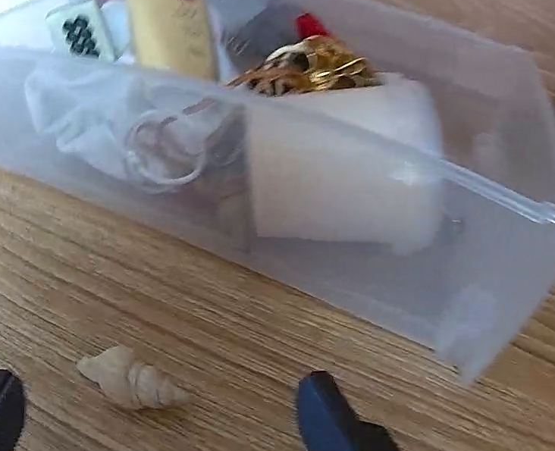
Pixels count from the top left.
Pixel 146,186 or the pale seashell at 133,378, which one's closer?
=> the pale seashell at 133,378
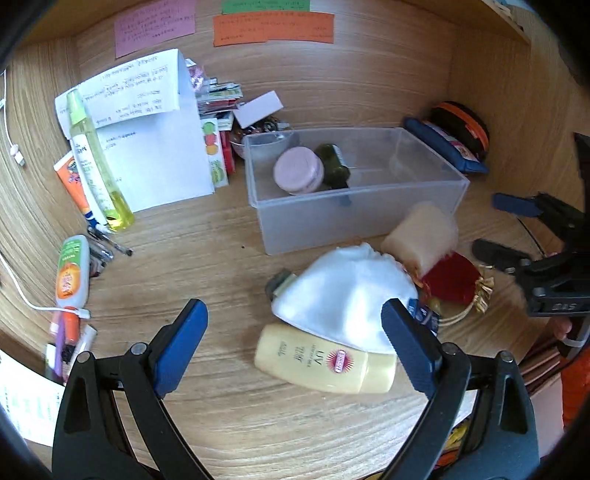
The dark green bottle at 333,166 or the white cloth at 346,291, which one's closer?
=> the white cloth
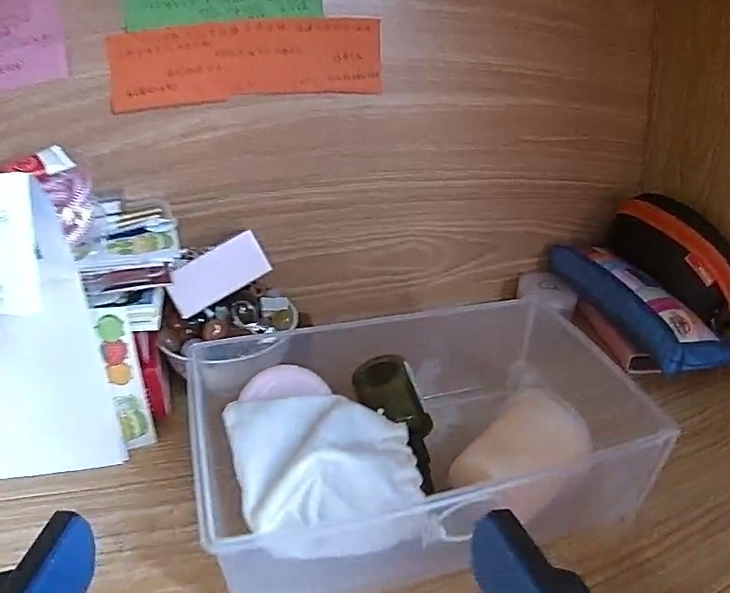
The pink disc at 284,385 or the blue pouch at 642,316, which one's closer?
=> the pink disc
